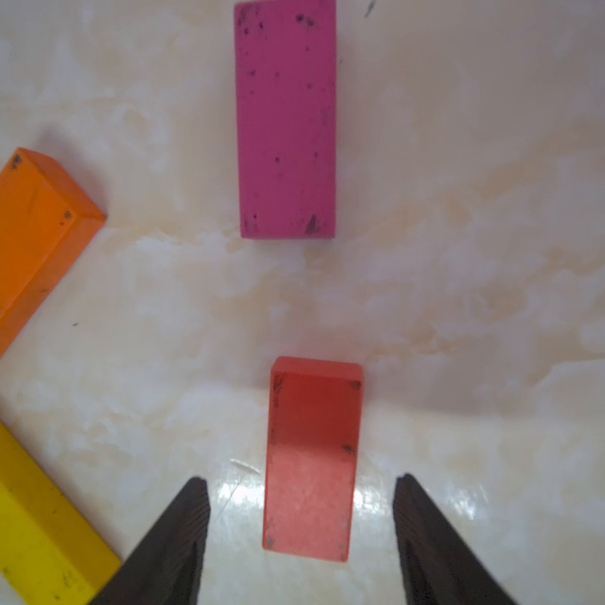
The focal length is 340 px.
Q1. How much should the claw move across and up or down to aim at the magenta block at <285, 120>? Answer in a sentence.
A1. The gripper is lined up with the magenta block at <285, 120> once it moves 0.004 meters to the left and 0.088 meters up.

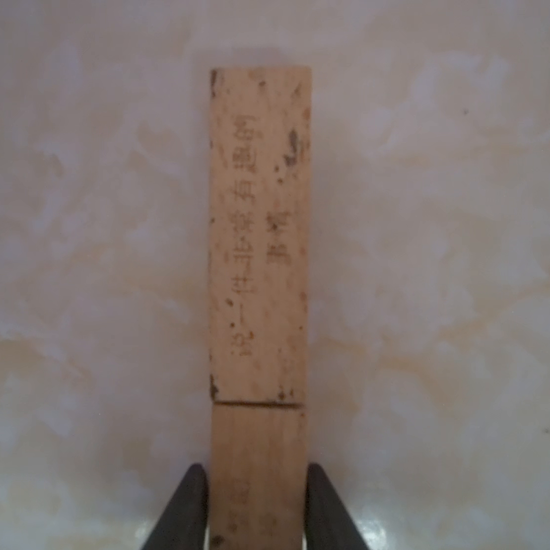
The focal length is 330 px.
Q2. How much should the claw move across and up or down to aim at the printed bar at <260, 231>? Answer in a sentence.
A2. The gripper is lined up with the printed bar at <260, 231> once it moves 0.001 meters to the right and 0.065 meters up.

